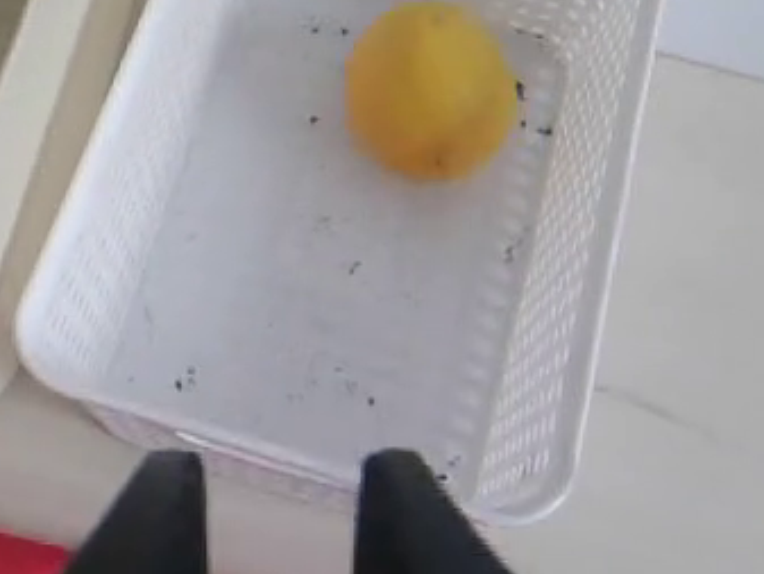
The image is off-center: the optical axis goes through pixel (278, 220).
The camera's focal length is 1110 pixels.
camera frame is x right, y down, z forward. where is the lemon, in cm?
(4.9, -4.5, 35.4)
